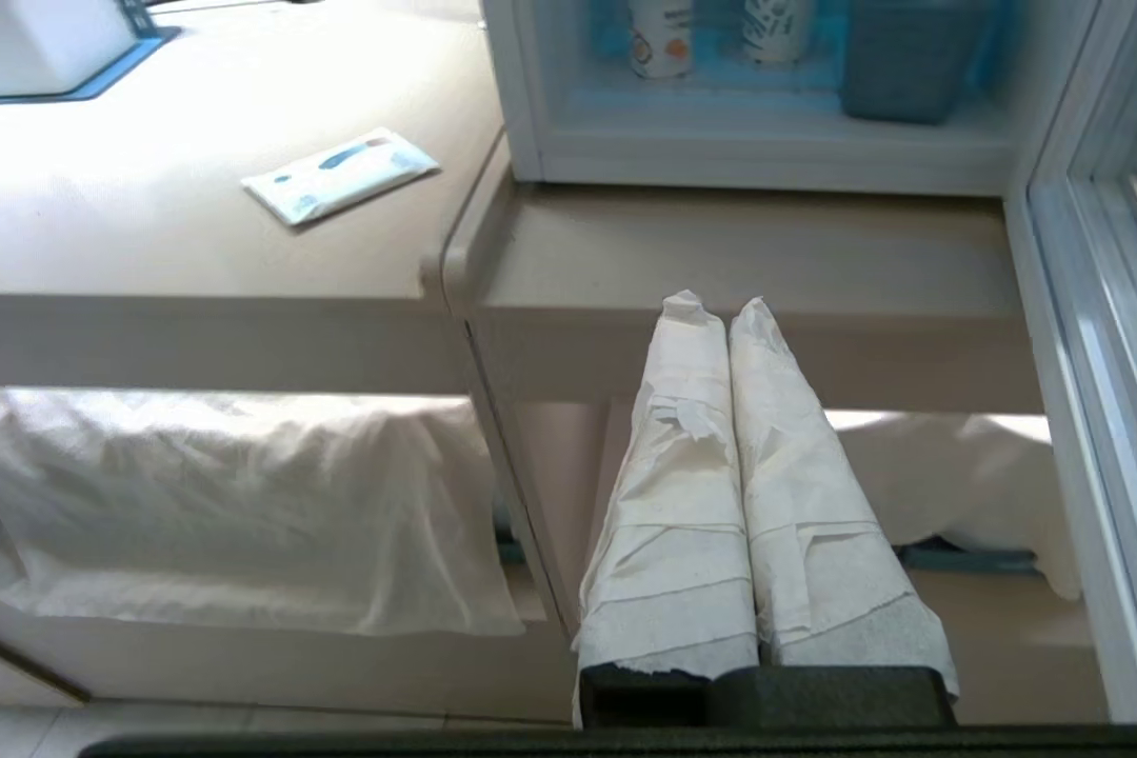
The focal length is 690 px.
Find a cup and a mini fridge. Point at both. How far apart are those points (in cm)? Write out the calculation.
Cup: pixel (659, 37), depth ≈ 49.9 cm
Mini fridge: pixel (768, 159), depth ≈ 47.2 cm
Gap across the image ≈ 12.4 cm
Depth gap = 49.9 - 47.2 = 2.7 cm
Straight-line distance = sqrt(gap across the image^2 + depth gap^2) = sqrt(12.4^2 + 2.7^2) = 12.7 cm
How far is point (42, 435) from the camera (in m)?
0.806
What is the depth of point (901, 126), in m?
0.463
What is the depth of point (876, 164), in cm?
46.6
